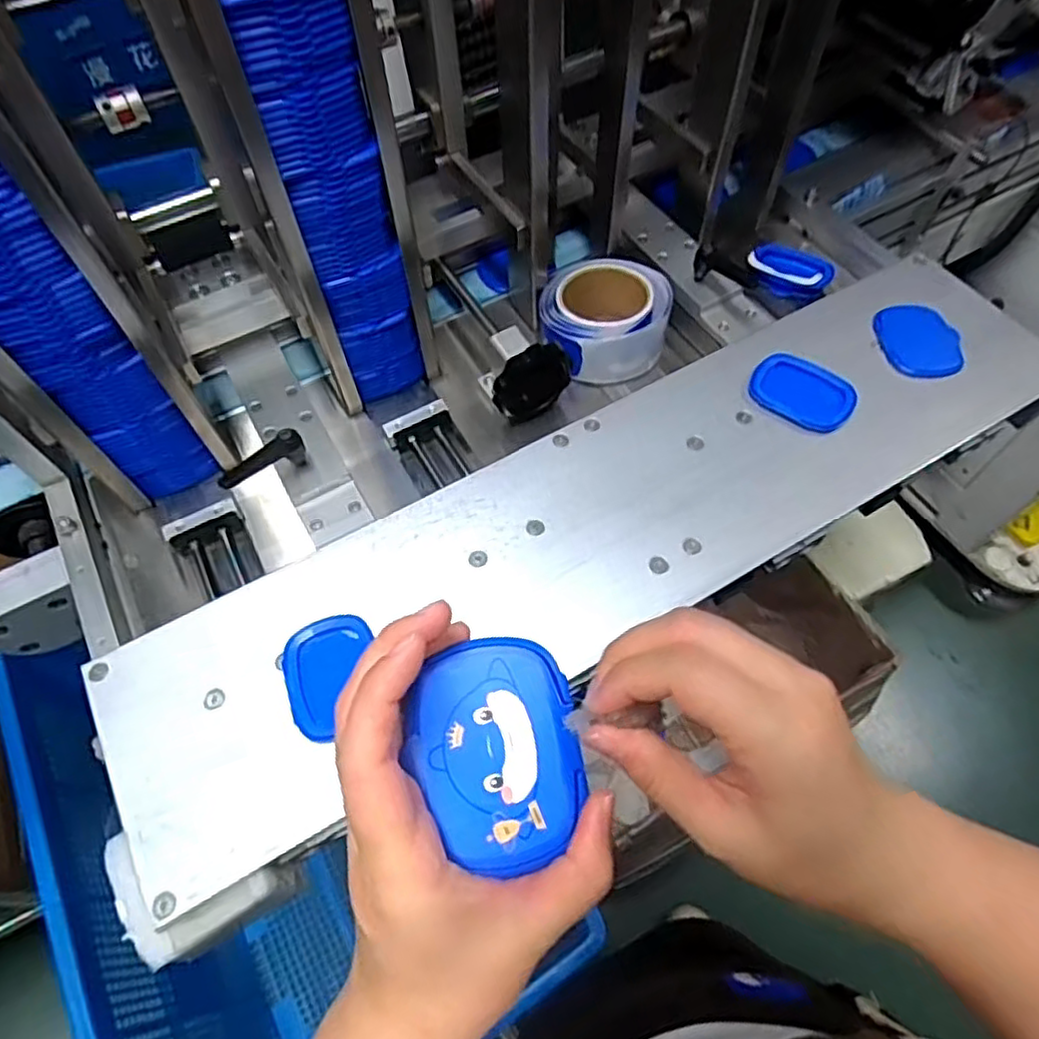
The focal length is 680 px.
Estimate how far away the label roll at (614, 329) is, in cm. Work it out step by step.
Edge pixels: (539, 314), (671, 314)
True size ≈ 12.5 cm
Size in the image = 671 - 539 = 132 px
Distance from the camera = focal length · true size / size in the image = 680 · 12.5 / 132 = 64.4 cm
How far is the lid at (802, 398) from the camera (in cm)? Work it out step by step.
Edge pixels: (754, 369), (850, 416)
True size ≈ 8.9 cm
Size in the image = √((850 - 754)² + (416 - 369)²) = 107 px
Distance from the camera = focal length · true size / size in the image = 680 · 8.9 / 107 = 56.6 cm
